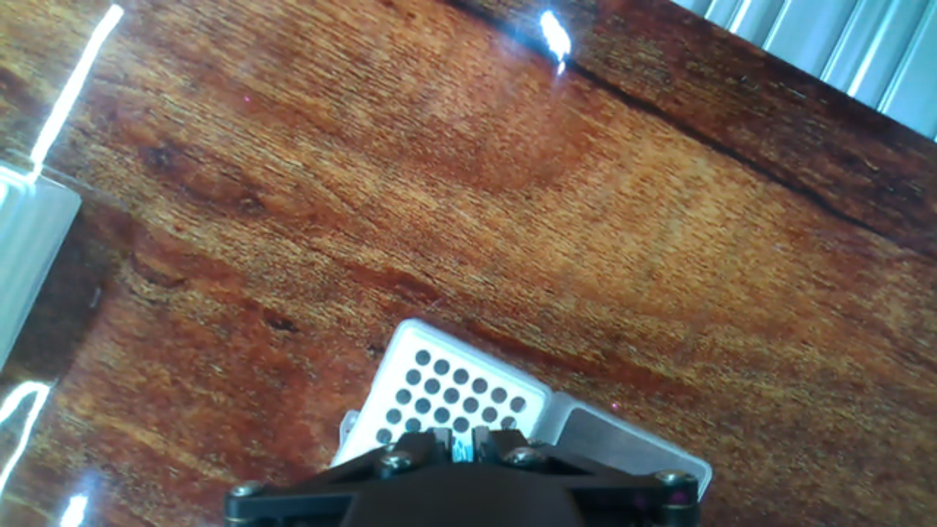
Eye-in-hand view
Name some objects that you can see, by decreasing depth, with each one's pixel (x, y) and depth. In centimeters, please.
1. white plastic box: [35, 218], 34.8 cm
2. white plastic box: [426, 378], 32.6 cm

